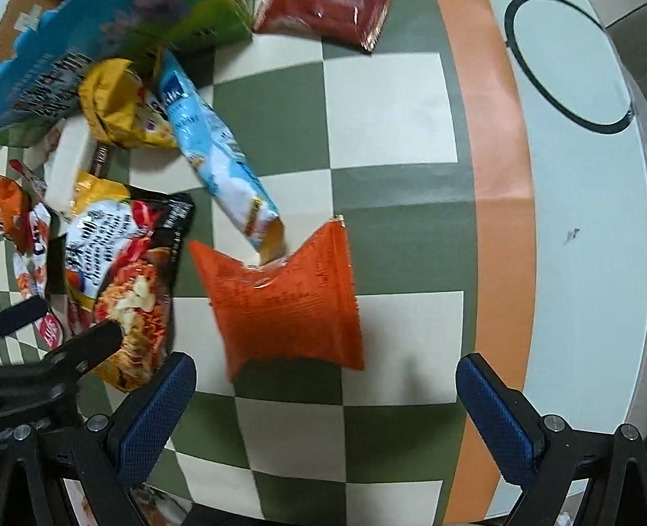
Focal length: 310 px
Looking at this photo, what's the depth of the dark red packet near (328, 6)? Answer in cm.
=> The depth is 15.8 cm.
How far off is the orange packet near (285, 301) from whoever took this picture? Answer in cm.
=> Looks like 17.4 cm.
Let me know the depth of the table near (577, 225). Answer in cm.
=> Around 15.4 cm.
